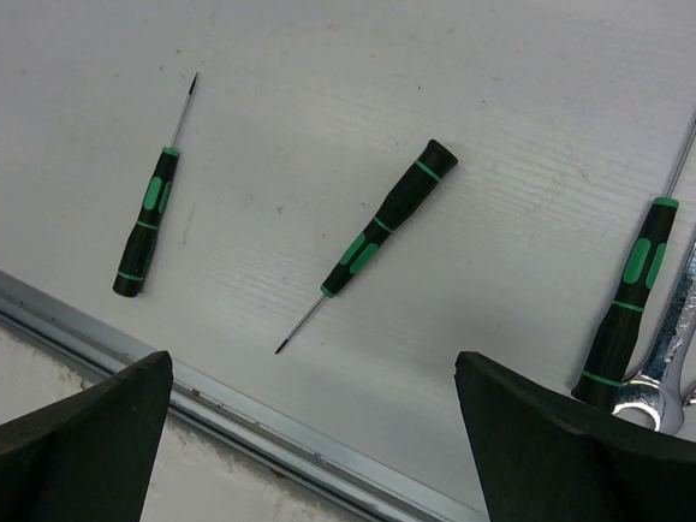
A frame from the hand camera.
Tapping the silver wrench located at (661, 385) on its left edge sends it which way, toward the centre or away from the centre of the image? away from the centre
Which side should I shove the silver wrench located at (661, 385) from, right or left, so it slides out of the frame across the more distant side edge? right
